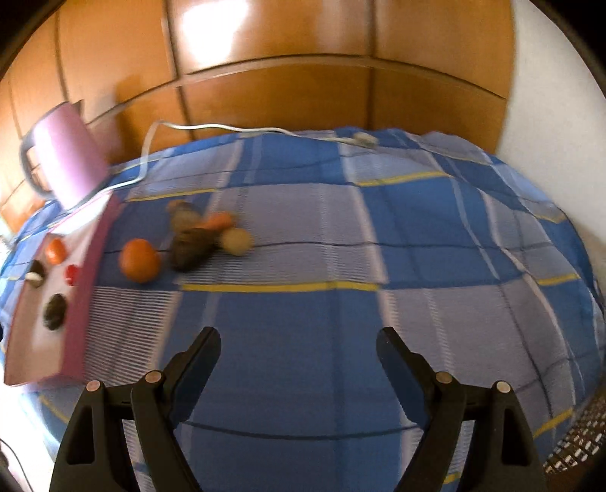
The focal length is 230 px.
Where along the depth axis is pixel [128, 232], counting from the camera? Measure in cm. 23.6 cm.
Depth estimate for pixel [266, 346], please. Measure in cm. 14.6 cm.
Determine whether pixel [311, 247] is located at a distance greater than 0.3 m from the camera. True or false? False.
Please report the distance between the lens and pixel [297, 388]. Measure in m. 0.125 m.
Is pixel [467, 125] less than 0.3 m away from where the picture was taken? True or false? False.
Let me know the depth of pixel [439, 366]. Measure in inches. 4.9 in.
